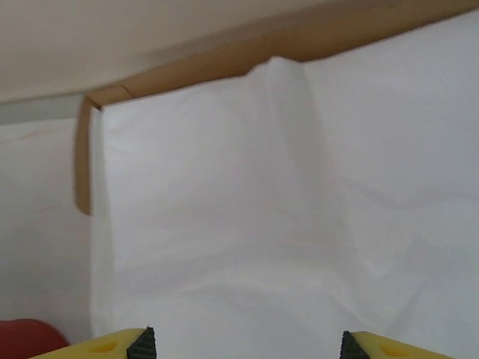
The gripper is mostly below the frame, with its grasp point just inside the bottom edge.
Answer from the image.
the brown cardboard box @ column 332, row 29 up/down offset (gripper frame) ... Up by 0.071 m
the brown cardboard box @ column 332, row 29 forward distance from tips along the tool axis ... 0.135 m
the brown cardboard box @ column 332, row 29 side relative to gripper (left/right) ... Right
